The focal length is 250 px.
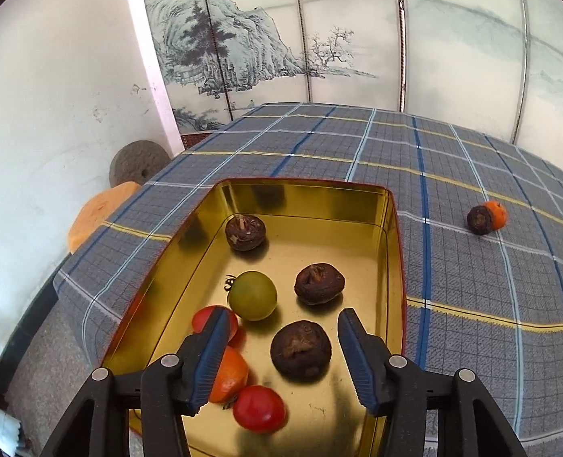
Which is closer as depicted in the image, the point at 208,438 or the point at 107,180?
the point at 208,438

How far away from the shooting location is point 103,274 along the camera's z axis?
0.239 metres

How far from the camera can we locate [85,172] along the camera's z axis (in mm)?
1092

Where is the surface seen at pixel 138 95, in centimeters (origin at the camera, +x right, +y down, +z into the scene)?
(-93.6, -90.4, 126.8)

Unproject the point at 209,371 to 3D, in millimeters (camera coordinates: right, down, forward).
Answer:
(-27, 51, 77)

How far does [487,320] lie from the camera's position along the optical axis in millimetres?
143

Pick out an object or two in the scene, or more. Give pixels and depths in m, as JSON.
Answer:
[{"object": "green fruit", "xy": [252, 296], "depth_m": 0.165}, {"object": "orange cushion", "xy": [96, 213], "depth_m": 0.678}, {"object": "orange fruit", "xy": [231, 376], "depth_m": 0.125}, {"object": "round grey stone", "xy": [136, 167], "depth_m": 1.334}, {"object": "gold tin tray", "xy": [394, 233], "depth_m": 0.176}]

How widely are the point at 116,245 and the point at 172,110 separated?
1538 mm

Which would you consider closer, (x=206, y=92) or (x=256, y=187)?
(x=256, y=187)

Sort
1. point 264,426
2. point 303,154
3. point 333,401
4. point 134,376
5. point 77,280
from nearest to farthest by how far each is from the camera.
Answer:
point 134,376 < point 264,426 < point 333,401 < point 77,280 < point 303,154

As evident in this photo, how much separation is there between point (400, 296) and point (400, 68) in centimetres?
91.2

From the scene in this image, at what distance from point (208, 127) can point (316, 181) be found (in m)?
1.467

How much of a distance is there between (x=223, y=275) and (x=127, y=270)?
4.72 inches

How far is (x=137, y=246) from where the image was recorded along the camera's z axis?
266mm

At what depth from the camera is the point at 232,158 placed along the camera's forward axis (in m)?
0.402

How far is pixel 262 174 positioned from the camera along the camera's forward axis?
1.126 ft

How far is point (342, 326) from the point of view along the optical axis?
10.1cm

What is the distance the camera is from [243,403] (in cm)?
11.2
